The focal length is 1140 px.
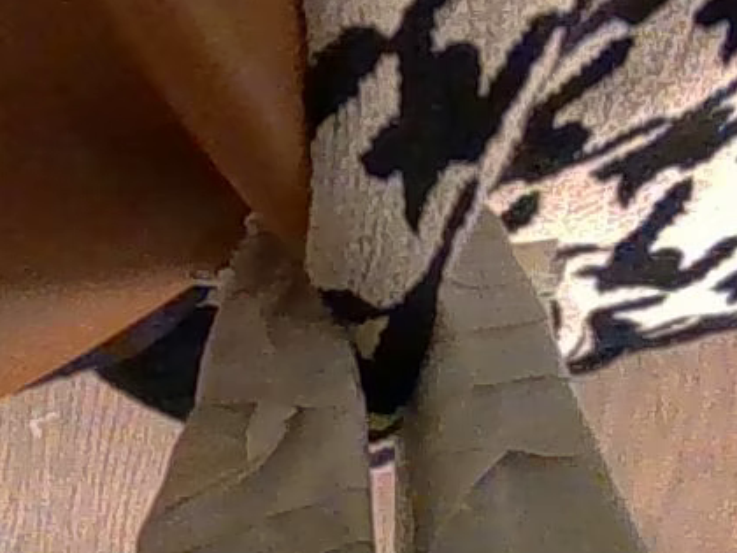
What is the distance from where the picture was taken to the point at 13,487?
0.430 m

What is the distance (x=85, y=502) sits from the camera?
44.8 centimetres

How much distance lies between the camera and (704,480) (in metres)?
0.624

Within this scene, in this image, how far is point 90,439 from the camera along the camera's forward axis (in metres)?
0.440
